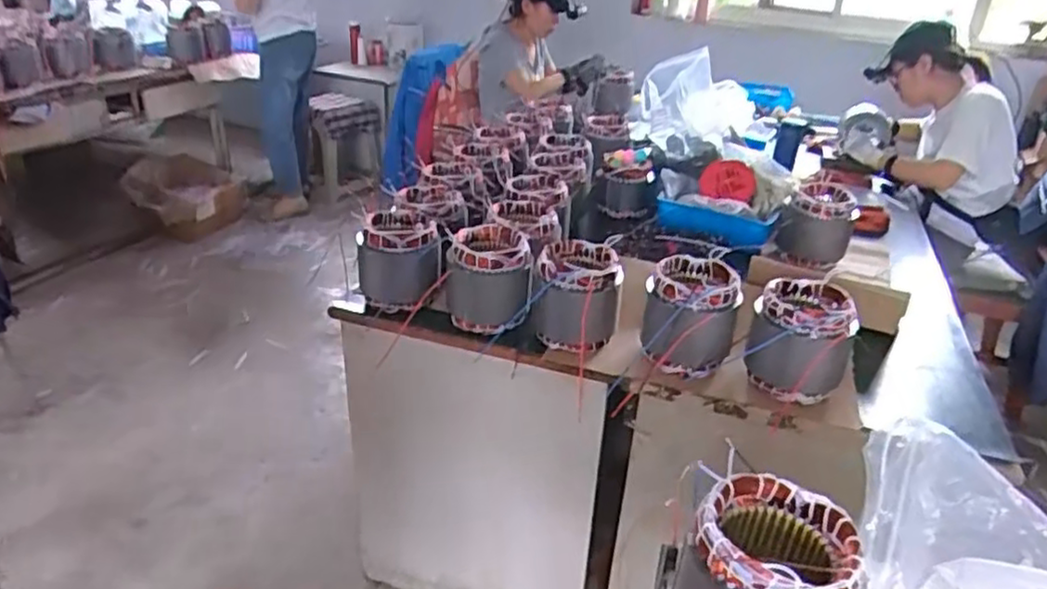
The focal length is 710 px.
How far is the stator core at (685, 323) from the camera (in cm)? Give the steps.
Edges: (691, 255), (691, 378)
Real size ≈ 21.1 cm
Size in pixels = 378 - 255 = 123 px
Distance = focal length × real size / size in pixels = 710 × 21.1 / 123 = 121.8 cm
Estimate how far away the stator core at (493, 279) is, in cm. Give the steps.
Edges: (488, 223), (488, 335)
Real size ≈ 21.0 cm
Size in pixels = 335 - 223 = 112 px
Distance = focal length × real size / size in pixels = 710 × 21.0 / 112 = 133.1 cm
